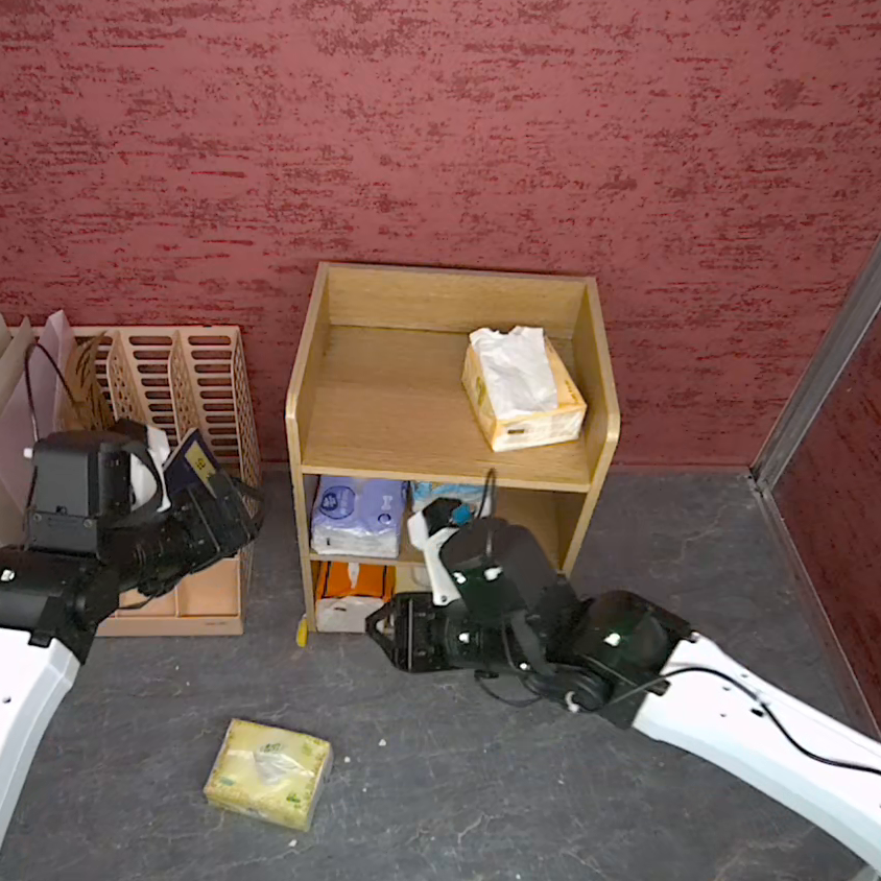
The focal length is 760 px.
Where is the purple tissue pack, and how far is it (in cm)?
(351, 516), 86.9 cm
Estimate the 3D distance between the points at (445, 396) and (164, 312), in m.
0.447
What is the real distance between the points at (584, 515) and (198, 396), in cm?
59.5
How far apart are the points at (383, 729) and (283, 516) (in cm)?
30.2
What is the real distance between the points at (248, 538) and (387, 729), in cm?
41.4
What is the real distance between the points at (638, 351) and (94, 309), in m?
0.774
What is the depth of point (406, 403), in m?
0.854
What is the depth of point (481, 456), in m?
0.795
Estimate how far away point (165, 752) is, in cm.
92.3
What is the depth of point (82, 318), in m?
1.058
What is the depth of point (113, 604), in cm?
53.7
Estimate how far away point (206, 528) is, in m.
0.626
